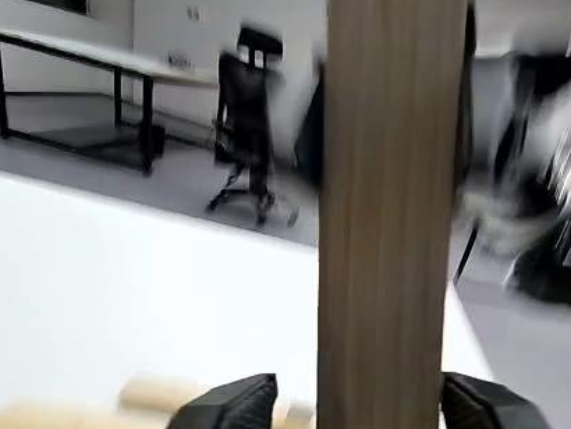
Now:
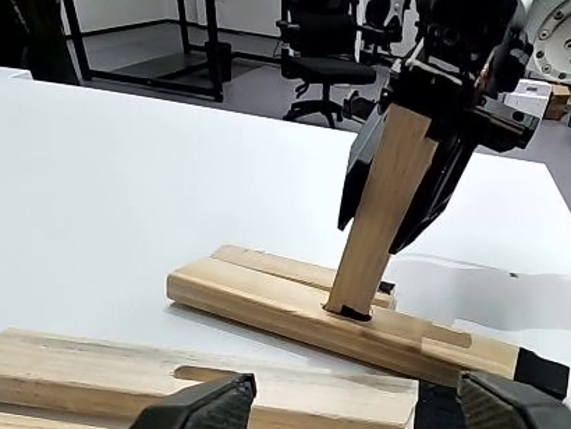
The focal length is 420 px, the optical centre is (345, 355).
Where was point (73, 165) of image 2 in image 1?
out of view
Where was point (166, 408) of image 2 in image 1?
on the gripper
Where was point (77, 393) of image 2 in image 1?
out of view
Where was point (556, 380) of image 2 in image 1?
out of view
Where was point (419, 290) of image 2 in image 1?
hidden
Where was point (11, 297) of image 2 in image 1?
out of view
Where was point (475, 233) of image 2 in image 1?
hidden
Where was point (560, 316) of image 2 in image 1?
out of view
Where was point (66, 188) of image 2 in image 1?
out of view
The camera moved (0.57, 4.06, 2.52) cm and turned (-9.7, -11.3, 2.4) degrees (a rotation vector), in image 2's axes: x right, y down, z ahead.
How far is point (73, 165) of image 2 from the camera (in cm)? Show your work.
Match in image 1: out of view, so can't triangulate
Estimated depth ≈ 41.1 cm
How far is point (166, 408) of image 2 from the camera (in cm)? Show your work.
Match in image 1: it moves with the camera, so can't triangulate
Estimated depth ≈ 7.3 cm
